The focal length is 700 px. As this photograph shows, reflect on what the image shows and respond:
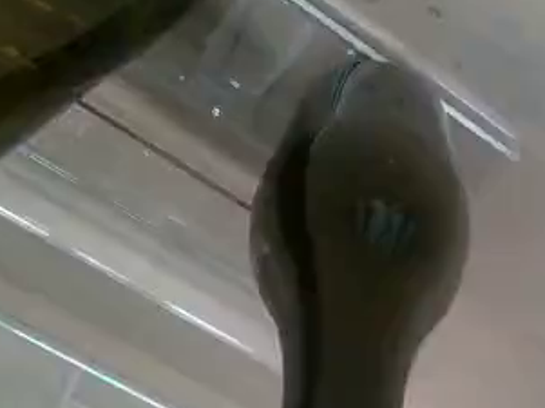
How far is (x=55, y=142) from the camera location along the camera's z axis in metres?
0.462

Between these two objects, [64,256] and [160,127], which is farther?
[64,256]

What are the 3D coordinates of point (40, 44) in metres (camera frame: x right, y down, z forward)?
(-0.070, -0.048, 0.235)

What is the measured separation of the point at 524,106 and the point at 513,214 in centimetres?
6.9

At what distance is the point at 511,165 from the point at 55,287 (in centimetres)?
32.1

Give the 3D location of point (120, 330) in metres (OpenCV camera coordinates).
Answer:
(-0.108, 0.092, 0.519)

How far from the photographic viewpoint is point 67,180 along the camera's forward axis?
18.57 inches

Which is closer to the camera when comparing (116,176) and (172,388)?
(116,176)

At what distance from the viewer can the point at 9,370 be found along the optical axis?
21.89 inches

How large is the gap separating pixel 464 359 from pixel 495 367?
0.075 ft

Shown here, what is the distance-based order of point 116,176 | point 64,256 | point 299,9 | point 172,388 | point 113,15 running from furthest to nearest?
point 172,388
point 64,256
point 116,176
point 299,9
point 113,15

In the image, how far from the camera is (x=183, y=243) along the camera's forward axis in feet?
1.565

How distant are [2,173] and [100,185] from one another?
63mm

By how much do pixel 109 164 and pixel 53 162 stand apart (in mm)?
36

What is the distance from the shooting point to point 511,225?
425mm

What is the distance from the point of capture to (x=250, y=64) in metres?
0.415

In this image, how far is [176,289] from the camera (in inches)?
19.44

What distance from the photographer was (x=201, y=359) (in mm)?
518

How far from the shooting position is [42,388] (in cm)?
55.9

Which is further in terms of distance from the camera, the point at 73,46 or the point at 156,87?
the point at 156,87

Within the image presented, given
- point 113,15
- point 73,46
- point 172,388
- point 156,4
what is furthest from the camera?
point 172,388

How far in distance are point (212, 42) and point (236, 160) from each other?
0.071 meters

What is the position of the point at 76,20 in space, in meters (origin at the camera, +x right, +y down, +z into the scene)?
(-0.064, -0.061, 0.255)
